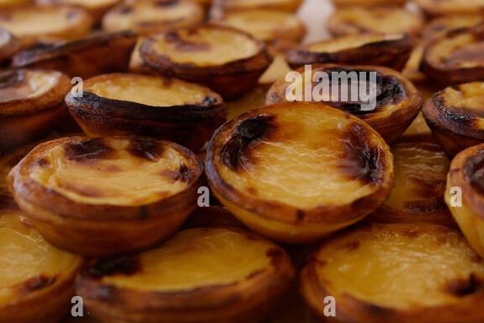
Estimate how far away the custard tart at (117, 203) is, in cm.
29.4
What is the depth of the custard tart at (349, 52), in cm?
42.1
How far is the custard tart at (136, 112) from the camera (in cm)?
35.1
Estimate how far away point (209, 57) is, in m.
0.42
